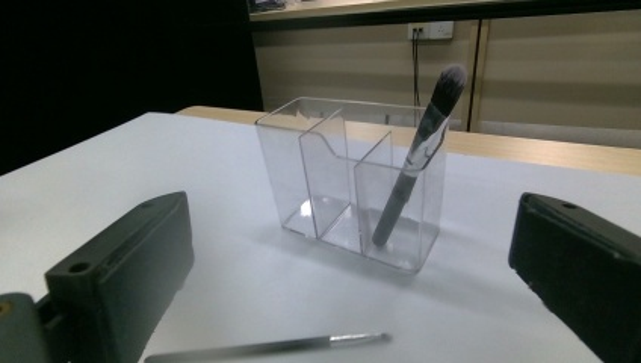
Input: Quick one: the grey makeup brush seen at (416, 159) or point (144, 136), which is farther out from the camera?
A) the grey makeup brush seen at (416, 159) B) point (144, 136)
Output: B) point (144, 136)
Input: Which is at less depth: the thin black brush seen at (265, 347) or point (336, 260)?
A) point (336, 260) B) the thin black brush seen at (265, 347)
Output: B) the thin black brush seen at (265, 347)
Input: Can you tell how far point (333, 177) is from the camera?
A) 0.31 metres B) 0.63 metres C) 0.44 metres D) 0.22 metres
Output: D) 0.22 metres
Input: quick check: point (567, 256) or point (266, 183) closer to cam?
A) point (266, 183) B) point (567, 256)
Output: B) point (567, 256)
